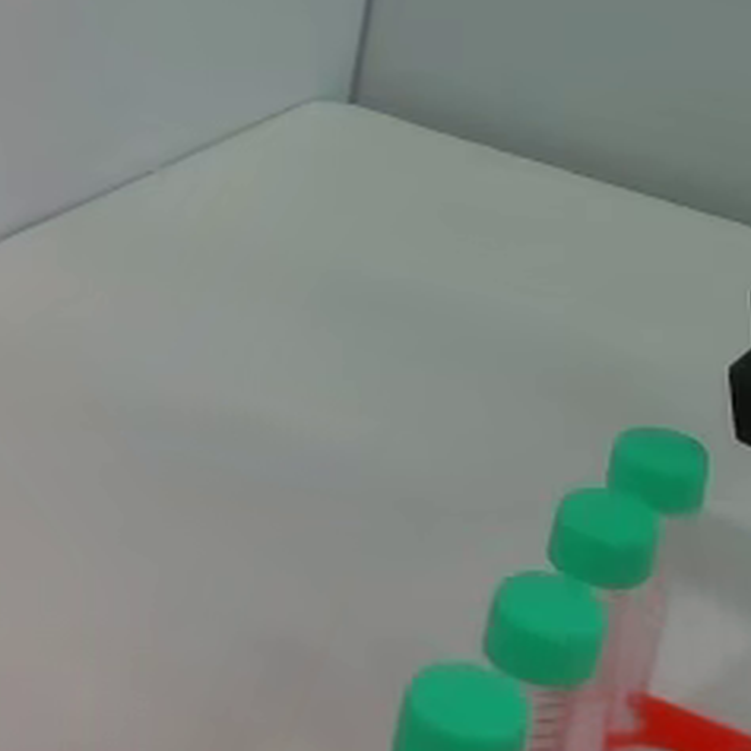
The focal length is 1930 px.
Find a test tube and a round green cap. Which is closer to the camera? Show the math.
Test tube: pixel (546, 625), depth: about 33.5 cm
Round green cap: pixel (603, 533), depth: about 37.2 cm
Comparison: 33.5 < 37.2
Closer to the camera: test tube
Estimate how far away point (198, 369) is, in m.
0.660
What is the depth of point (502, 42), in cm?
97.3
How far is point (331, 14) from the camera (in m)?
0.947
